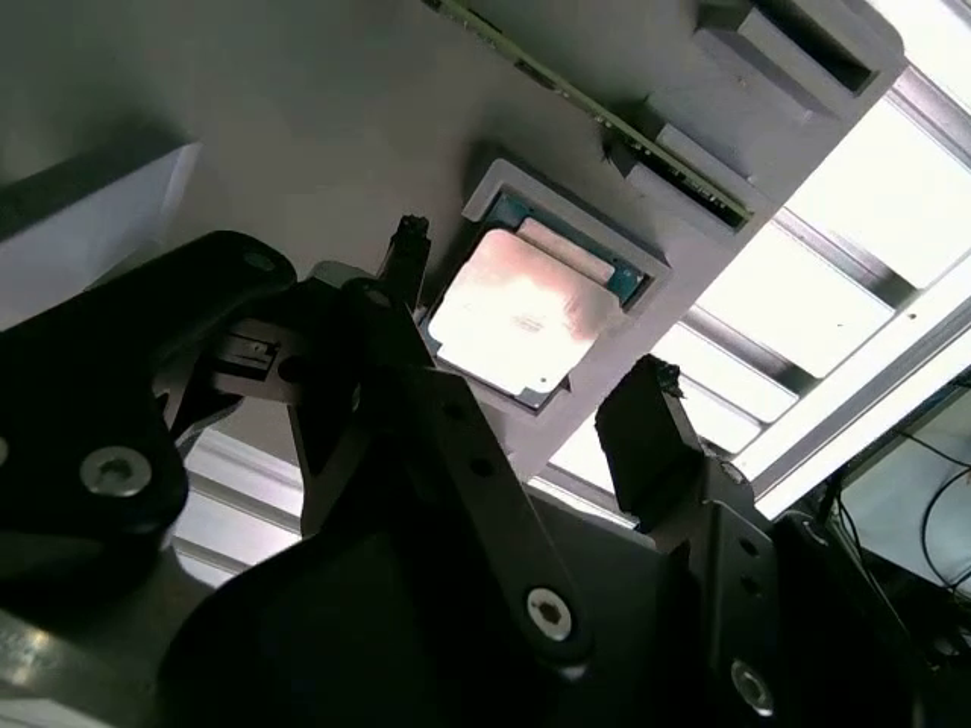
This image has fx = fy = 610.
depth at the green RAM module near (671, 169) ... 14 centimetres
